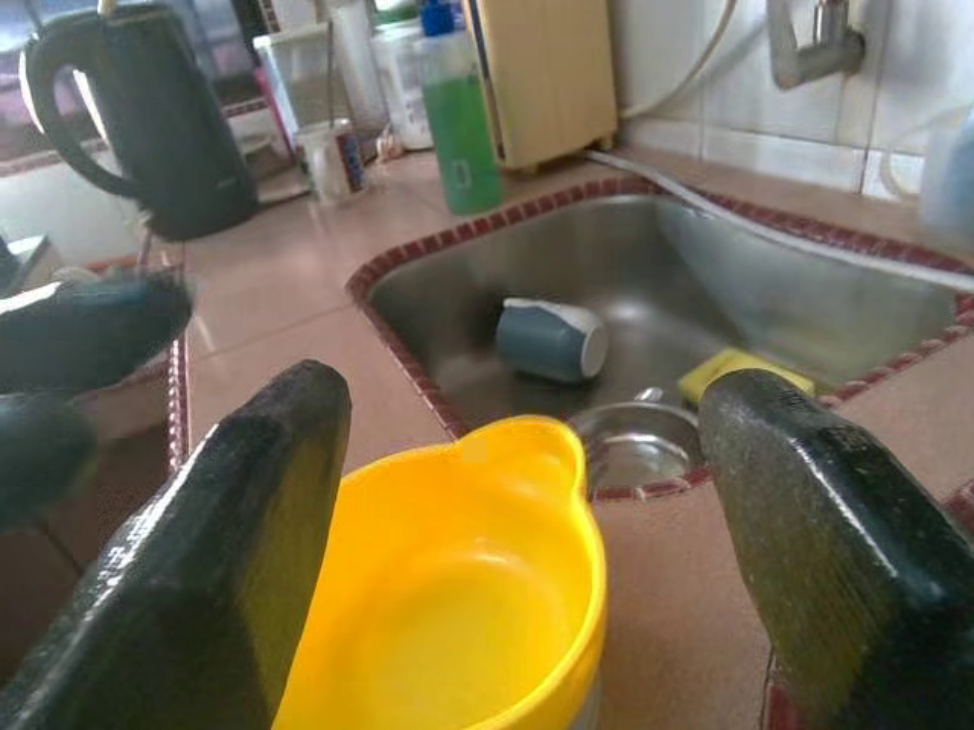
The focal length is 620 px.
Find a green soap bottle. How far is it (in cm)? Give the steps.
Pixel: (448, 57)
Endpoints: (426, 113), (483, 101)
Size in the image = sqrt((483 - 426)**2 + (113 - 101)**2) = 58 px
Real size ~ 5.8 cm
Depth = focal length * real size / size in the image = 620 * 5.8 / 58 = 62.0 cm
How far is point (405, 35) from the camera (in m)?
0.869
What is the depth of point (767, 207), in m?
0.528
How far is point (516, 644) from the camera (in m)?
0.206
